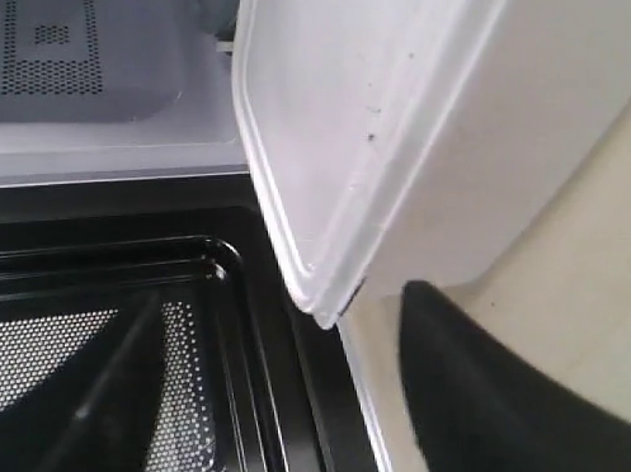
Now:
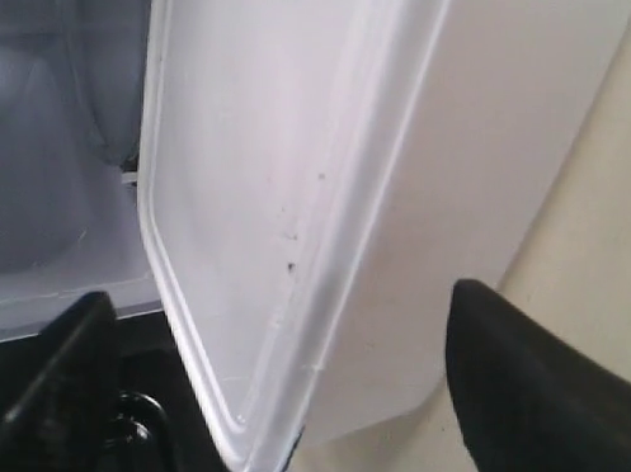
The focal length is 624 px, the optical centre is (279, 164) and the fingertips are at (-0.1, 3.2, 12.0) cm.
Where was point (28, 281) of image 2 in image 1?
[129, 132]
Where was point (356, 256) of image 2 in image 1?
[433, 133]
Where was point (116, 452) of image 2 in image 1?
[196, 285]
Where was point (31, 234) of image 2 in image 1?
[131, 91]
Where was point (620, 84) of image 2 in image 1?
out of view
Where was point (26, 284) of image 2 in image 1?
[126, 135]
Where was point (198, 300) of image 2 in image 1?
[281, 163]
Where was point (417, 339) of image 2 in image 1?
[480, 219]
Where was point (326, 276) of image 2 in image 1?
[402, 148]
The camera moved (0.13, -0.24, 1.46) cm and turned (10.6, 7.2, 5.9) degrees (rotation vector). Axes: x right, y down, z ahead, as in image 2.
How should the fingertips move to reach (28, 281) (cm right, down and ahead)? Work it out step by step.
Same point in image 1: (129, 132)
Lens distortion: small, but the parallax is too slight for a reliable depth
Estimated depth ≈ 27.9 cm
Right of the camera = (x − centre x) × depth / focal length = (28 − 279) × 27.9 / 624 = -11.2 cm
Down from the camera = (y − centre y) × depth / focal length = (281 − 164) × 27.9 / 624 = 5.2 cm
Offset = (right, down, depth) − fingertips = (-11.2, 5.2, 27.9) − (-0.1, 3.2, 12.0) = (-11.1, 2.0, 15.9) cm
Is that point where the fingertips would close? no
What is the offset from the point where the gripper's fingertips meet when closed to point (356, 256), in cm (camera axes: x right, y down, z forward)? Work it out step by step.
Same point in image 1: (433, 133)
Lens distortion: small
Corrected for the turn = (433, 133) rotated by (-10.6, -7.2, -5.9) degrees = (354, 237)
Disparity in y = 237 − 256 = -19 px
Pixels from centre = 237 − 164 = 73 px
Depth = (focal length × move down − pixels from centre × move ahead) / disparity = (624 × (-0.24) − 73 × 1.46) / (-19) = (-149.76 − 106.58) / (-19) = -256.34 / (-19) = 13.5 cm
Right of the camera = (x − centre x) × depth / focal length = (356 − 279) × 13.5 / 624 = 1.7 cm
Down from the camera = (y − centre y) × depth / focal length = (256 − 164) × 13.5 / 624 = 2.0 cm
Offset = (right, down, depth) − fingertips = (1.7, 2.0, 13.5) − (-0.1, 3.2, 12.0) = (1.8, -1.2, 1.5) cm
Is that point where the fingertips would close? no
